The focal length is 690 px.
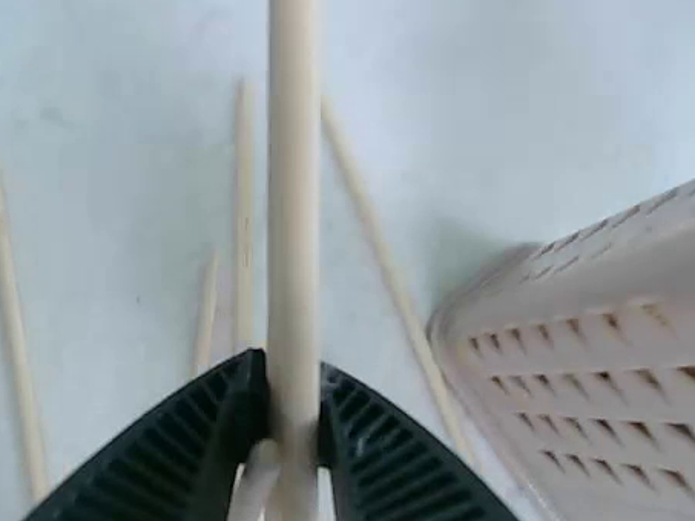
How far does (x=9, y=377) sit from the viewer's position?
9.51 inches

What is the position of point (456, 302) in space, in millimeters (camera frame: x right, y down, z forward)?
(44, 17, 287)

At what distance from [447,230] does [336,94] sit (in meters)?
0.08

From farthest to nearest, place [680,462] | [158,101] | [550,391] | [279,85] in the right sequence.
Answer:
[158,101]
[550,391]
[680,462]
[279,85]

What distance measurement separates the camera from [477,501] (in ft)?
0.31

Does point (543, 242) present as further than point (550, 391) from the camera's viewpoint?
Yes

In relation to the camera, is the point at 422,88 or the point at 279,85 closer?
the point at 279,85

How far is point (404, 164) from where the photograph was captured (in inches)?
12.15

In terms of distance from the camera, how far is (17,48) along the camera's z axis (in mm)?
275

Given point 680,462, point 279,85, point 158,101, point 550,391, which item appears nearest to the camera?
point 279,85

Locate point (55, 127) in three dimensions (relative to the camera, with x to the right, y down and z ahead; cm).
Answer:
(-11.5, -5.2, 27.1)

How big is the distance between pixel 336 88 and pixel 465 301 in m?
0.11

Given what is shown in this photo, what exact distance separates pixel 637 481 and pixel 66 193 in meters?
0.22

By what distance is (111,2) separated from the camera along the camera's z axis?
11.46 inches

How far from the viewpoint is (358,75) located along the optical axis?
314 millimetres

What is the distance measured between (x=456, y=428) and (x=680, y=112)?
7.75 inches

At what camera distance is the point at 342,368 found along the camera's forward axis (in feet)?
0.91

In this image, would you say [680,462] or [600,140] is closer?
[680,462]

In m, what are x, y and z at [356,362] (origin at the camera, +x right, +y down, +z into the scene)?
(0.004, 0.041, 0.278)

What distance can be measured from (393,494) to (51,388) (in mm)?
186

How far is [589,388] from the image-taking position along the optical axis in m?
0.20

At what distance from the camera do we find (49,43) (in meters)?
0.28

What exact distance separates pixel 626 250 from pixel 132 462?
0.13 metres
